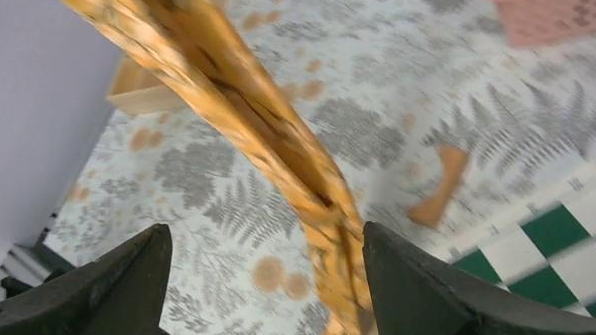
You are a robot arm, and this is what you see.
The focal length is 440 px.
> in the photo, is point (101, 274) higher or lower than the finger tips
lower
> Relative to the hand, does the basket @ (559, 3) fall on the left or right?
right
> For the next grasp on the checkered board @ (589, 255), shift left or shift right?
right
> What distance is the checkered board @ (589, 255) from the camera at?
33.3 cm
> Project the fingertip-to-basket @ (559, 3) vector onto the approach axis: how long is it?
27.0 cm
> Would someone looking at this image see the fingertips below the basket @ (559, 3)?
yes
